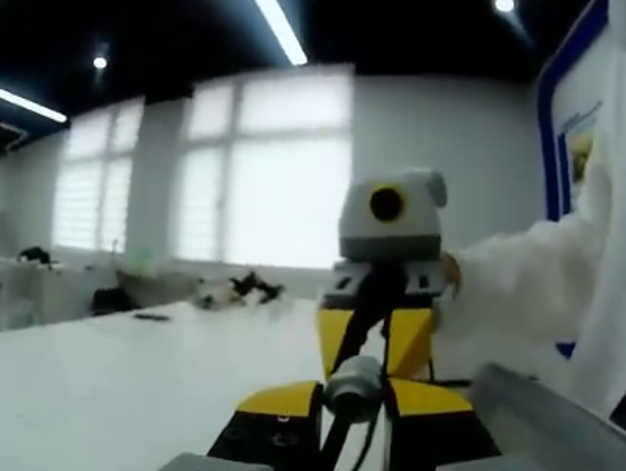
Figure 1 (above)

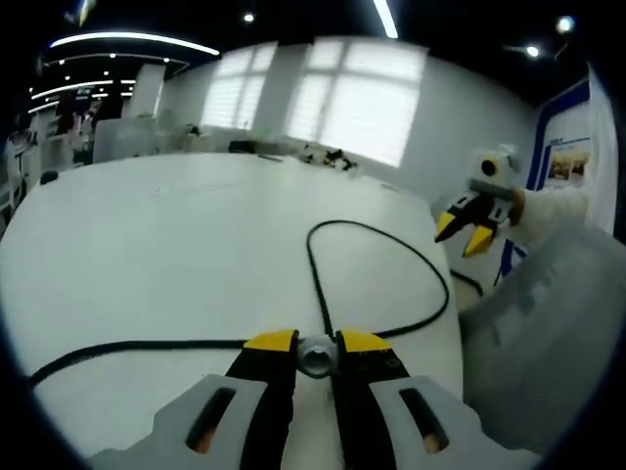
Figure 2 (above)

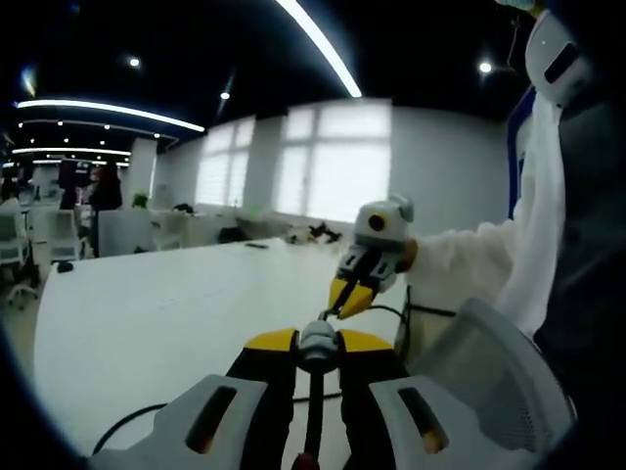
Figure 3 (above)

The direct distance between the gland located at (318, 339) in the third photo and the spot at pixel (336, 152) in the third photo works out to 109.1 inches.
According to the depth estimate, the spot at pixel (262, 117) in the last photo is 119.6 inches from the camera.
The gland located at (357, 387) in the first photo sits 4.3 inches from the camera.
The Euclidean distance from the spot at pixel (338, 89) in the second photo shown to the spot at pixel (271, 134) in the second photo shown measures 45.4 inches.
